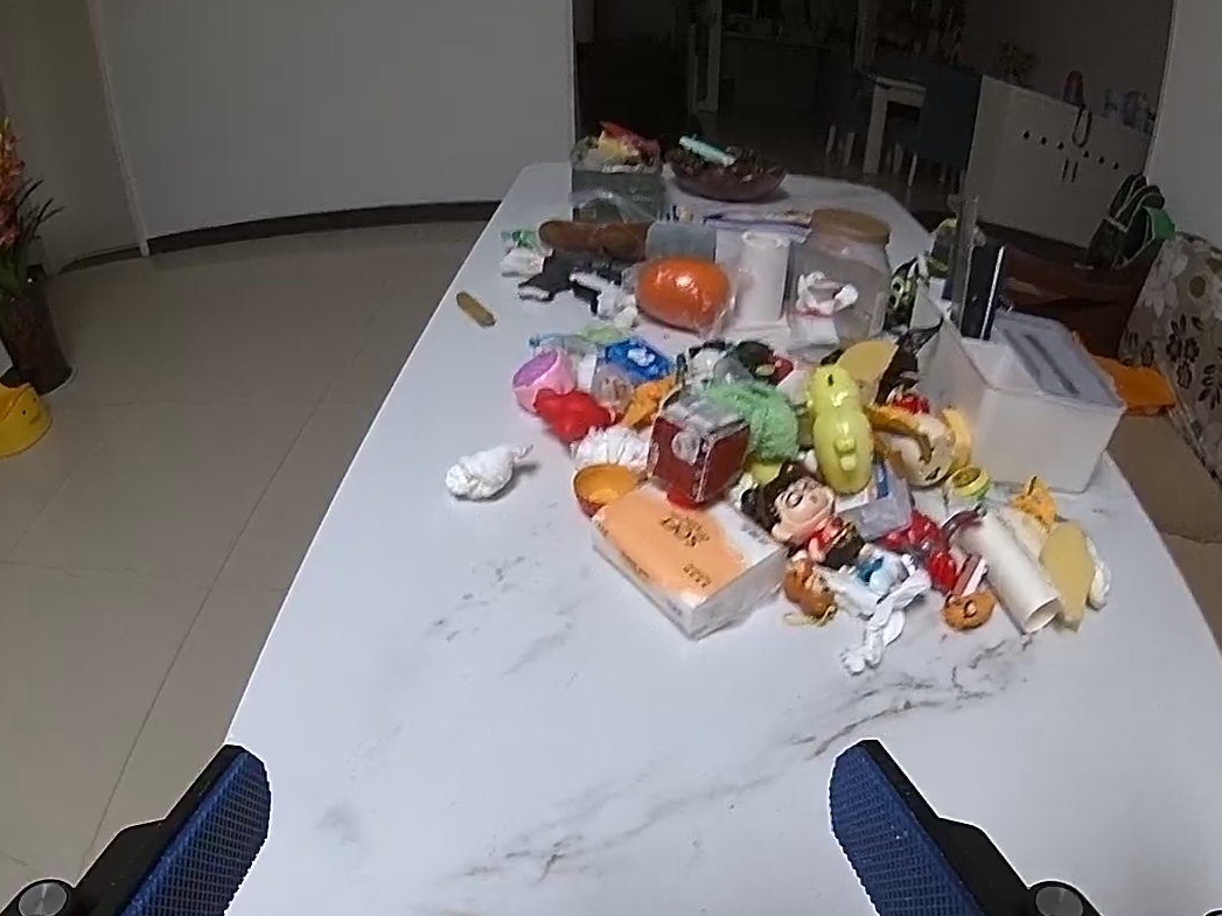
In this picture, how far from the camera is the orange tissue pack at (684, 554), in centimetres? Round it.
47 cm.
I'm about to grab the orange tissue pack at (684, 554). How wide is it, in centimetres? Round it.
12 cm.
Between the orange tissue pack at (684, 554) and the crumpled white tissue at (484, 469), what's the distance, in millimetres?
182 mm.
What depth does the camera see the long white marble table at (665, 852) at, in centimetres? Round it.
37 cm.
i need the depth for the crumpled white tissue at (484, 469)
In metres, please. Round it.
0.57 m.
